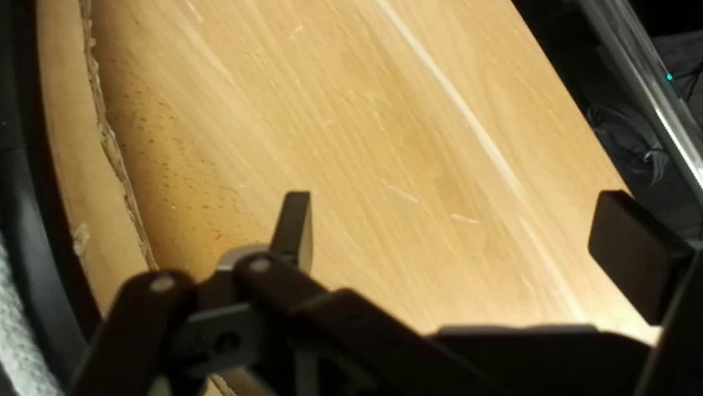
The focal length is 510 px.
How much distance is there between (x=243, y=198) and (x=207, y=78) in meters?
0.078

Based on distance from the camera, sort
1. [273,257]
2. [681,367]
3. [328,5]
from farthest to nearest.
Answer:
1. [328,5]
2. [273,257]
3. [681,367]

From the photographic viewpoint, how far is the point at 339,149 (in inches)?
12.68

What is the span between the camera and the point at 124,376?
82 mm

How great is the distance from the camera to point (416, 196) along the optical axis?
0.332 metres

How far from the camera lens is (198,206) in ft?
1.100

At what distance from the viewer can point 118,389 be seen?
0.080 meters

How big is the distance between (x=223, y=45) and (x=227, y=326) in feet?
0.786

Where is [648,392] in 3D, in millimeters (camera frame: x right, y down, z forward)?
(42, 27, 70)

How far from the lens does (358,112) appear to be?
31.6 centimetres

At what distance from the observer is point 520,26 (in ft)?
1.018

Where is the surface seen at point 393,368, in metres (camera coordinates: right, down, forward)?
(0.006, 0.026, 0.078)

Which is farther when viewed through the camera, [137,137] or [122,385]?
[137,137]

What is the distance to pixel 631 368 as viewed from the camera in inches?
3.24

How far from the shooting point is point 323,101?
1.029 feet

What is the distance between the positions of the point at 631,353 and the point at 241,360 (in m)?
0.080

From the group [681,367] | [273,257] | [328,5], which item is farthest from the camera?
[328,5]

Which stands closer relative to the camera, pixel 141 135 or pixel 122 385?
pixel 122 385

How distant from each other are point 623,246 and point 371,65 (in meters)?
0.203

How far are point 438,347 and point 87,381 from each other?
5.5 cm

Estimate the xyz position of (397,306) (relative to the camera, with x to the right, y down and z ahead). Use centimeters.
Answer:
(3.2, 7.4, 35.0)

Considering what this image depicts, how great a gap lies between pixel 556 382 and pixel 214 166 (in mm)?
281

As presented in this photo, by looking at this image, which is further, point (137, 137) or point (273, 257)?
point (137, 137)
